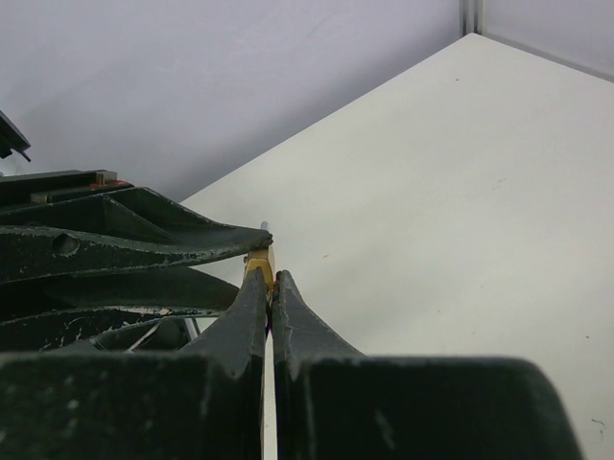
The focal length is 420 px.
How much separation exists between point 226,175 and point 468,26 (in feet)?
1.85

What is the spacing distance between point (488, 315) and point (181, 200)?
0.57m

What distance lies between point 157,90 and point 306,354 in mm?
672

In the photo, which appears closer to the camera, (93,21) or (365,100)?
(93,21)

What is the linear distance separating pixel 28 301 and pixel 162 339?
38.5 centimetres

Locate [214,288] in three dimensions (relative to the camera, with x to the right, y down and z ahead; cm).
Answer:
(-4.0, 2.6, 17.7)

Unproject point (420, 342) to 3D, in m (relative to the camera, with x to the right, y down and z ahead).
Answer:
(0.126, 0.126, 0.474)

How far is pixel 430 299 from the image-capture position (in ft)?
1.65

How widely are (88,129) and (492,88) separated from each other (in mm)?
664

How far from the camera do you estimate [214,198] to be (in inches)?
28.73

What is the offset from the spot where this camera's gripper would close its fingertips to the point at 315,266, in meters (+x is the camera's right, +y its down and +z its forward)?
(0.023, 0.034, 0.428)

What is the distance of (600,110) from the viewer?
0.62m

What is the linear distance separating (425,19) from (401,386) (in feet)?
2.98

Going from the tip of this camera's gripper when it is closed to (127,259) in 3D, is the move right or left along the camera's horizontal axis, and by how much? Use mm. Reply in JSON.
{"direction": "left", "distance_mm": 57}

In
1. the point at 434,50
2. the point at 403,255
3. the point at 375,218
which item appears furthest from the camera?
the point at 434,50

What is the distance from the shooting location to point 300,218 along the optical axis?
643 millimetres

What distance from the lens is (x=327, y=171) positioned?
0.69 metres

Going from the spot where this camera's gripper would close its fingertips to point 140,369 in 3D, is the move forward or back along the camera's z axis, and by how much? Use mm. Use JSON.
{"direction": "back", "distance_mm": 116}

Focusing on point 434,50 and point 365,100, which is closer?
point 365,100

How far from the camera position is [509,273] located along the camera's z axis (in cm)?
49.8

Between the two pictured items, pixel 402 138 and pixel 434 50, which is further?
pixel 434 50

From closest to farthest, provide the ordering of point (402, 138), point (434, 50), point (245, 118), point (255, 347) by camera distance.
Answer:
point (255, 347) → point (402, 138) → point (245, 118) → point (434, 50)

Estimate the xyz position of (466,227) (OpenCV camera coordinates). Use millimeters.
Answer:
(205, -3, 553)

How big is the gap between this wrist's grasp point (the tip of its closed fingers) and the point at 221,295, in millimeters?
39

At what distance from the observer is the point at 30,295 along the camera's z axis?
0.15 m

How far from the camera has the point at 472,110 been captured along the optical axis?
0.69m

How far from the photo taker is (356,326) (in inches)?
19.93
